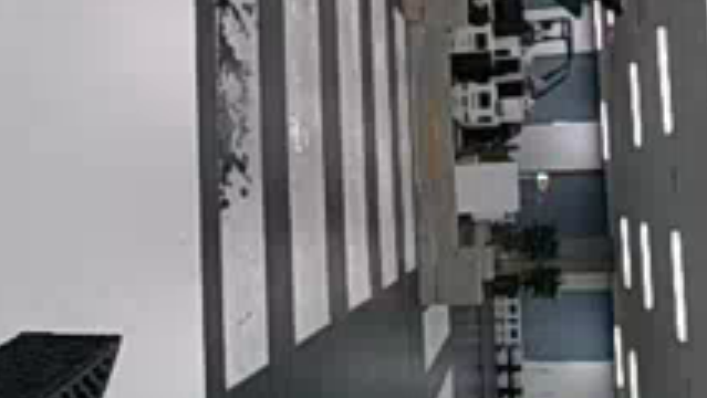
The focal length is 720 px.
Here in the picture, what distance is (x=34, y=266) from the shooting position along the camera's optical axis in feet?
1.50

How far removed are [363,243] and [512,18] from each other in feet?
20.89

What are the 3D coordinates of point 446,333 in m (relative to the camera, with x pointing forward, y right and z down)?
(8.269, 1.058, 1.512)

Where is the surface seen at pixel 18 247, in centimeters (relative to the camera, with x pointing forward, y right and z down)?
(44.2, -20.2, 2.8)

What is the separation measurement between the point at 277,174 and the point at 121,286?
2.53 meters

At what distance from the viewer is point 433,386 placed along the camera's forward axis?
718.5 cm

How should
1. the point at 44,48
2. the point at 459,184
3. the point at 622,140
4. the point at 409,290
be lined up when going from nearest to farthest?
1. the point at 44,48
2. the point at 409,290
3. the point at 459,184
4. the point at 622,140

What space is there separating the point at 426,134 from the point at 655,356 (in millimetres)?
5260

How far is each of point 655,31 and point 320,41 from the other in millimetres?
6243

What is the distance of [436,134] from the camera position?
7.38 m

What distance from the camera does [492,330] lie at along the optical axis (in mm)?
13149

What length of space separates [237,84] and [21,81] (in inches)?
89.96

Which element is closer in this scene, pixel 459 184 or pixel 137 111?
pixel 137 111

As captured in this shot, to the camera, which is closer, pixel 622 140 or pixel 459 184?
pixel 459 184

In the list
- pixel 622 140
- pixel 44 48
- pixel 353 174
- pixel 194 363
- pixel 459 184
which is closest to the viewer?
pixel 44 48

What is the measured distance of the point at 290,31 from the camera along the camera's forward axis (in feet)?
10.80

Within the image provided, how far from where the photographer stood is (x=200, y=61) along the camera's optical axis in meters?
2.38

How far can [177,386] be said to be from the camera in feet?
2.06

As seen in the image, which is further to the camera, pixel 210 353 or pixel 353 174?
pixel 353 174

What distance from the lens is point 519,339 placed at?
12989 millimetres

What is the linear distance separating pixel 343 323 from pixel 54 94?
11.904 feet

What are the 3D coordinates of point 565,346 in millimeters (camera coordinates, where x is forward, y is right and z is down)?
(12710, 3724, 2572)

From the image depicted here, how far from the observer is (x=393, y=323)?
5337mm
